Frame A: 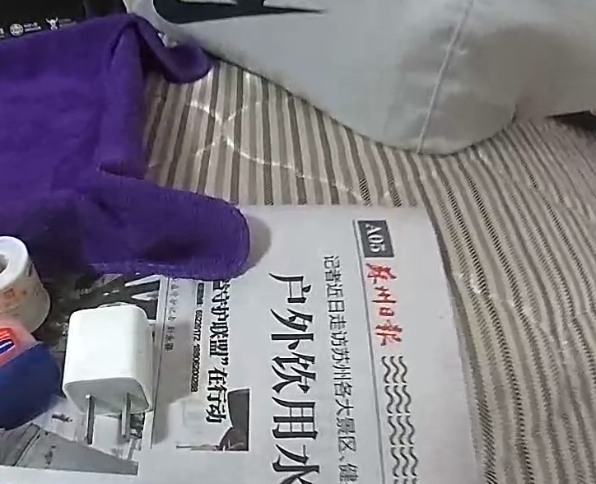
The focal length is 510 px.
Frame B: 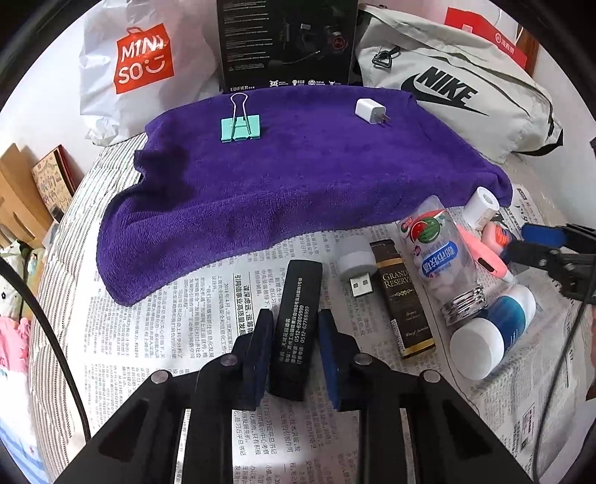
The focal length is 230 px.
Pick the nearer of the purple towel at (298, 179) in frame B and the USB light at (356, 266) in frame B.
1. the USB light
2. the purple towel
1
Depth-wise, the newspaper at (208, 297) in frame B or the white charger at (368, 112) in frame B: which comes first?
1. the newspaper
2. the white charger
1
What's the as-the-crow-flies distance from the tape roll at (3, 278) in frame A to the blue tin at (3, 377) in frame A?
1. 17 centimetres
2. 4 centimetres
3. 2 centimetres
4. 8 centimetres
2
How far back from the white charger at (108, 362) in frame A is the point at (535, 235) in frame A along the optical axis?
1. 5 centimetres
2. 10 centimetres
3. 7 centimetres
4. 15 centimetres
2
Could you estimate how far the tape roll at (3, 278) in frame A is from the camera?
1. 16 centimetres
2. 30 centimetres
1
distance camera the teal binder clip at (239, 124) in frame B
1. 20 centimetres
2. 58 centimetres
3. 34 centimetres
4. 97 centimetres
1
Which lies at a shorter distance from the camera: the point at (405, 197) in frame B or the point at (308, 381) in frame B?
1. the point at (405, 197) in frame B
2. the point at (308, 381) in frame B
2
